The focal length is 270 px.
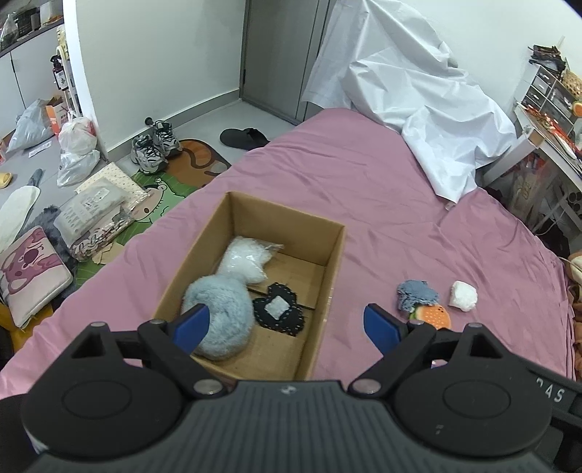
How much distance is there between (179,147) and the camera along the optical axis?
1125mm

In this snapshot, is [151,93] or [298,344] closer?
[298,344]

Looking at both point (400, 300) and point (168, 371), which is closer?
point (168, 371)

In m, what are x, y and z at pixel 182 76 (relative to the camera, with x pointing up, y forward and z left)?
(0.851, 1.124, 0.537)

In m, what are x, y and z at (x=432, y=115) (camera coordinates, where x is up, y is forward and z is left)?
(0.361, 0.623, -0.409)

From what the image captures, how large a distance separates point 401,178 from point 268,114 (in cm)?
117.5

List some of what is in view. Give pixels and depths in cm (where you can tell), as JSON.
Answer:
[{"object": "cardboard box", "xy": [329, 262]}, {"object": "grey fluffy plush", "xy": [222, 317], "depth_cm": 26.1}]

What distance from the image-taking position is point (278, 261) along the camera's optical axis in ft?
1.230

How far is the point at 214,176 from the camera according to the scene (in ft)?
3.591

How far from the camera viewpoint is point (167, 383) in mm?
57

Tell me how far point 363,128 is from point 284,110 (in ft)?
3.126

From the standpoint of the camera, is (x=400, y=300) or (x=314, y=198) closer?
(x=400, y=300)

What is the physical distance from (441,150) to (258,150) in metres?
0.494

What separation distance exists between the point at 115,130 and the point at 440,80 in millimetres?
1343

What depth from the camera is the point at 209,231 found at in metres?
0.301

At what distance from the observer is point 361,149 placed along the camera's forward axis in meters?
0.560

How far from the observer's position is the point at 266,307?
12.59 inches

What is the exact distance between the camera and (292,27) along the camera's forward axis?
1032 mm
